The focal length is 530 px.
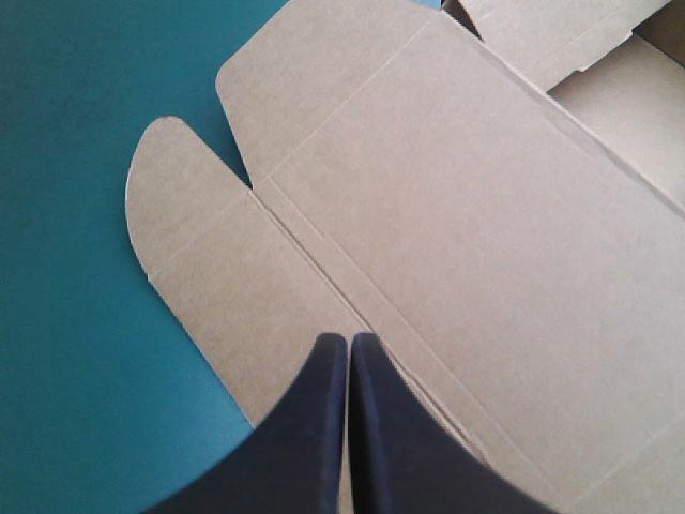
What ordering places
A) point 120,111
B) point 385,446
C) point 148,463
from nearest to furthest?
1. point 385,446
2. point 148,463
3. point 120,111

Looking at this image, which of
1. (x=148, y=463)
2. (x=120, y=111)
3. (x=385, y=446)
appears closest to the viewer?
(x=385, y=446)

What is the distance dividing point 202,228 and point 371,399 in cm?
32.7

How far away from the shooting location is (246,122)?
413 mm

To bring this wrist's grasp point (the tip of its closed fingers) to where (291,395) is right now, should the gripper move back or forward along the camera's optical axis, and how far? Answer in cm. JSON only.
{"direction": "back", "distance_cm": 3.2}

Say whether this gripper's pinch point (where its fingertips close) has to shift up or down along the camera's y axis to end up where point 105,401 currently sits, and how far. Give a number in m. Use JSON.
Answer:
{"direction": "down", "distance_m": 0.079}

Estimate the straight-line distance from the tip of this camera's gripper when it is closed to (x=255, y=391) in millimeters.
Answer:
245

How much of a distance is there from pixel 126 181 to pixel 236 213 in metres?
0.099

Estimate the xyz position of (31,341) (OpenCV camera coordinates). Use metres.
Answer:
(-0.214, 0.075, 0.369)

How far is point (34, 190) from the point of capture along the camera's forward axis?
1.374ft

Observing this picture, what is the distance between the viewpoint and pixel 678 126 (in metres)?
0.435

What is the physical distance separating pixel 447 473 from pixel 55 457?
0.351 m

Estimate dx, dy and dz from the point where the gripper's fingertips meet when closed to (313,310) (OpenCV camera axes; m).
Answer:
(-0.020, 0.020, 0.233)

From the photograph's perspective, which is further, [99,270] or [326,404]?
[99,270]

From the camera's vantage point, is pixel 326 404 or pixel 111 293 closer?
pixel 326 404

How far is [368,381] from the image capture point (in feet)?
0.311

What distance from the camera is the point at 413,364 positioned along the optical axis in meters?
0.334

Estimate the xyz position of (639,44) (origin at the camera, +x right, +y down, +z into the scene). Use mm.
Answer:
(262, -165, 469)

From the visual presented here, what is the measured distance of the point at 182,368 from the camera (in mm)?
360

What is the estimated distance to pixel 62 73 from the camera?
1.536 ft

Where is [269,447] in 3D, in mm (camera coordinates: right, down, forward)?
(-10, 30, 74)

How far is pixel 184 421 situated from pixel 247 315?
0.078m

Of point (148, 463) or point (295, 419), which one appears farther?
point (148, 463)

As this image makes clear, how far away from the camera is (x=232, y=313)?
36.9cm

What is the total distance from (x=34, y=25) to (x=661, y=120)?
0.556 meters

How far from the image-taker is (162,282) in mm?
383

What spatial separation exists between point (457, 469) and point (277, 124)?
35.8 cm
